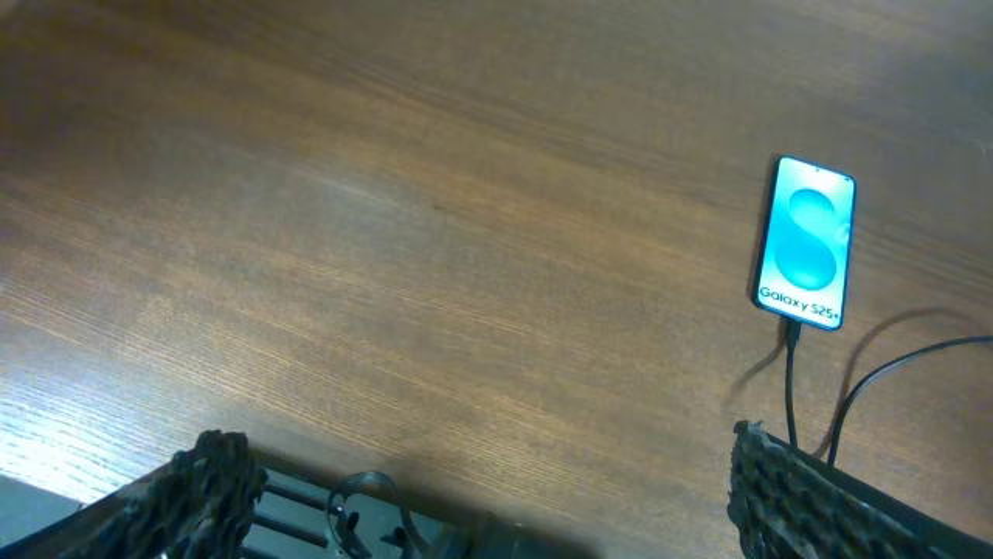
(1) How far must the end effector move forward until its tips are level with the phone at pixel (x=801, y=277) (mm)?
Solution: 318 millimeters
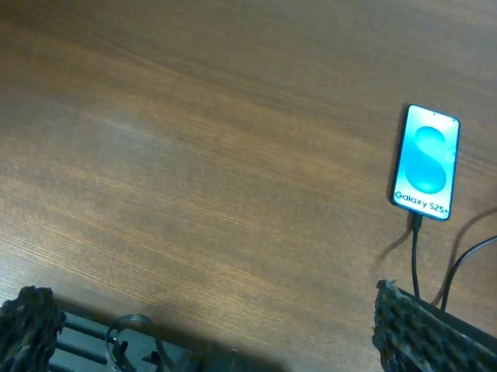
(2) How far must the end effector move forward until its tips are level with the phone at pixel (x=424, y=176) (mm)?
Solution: 326 millimeters
